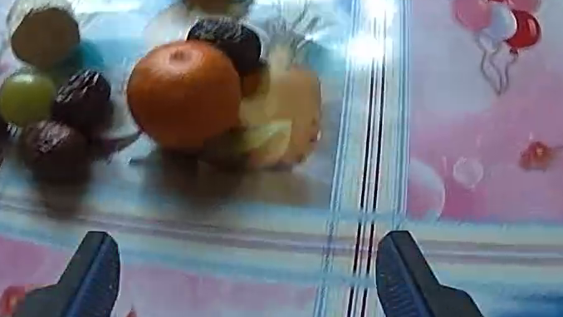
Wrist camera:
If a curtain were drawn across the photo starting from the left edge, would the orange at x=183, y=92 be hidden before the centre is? yes
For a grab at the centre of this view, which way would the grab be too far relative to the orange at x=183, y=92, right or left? right
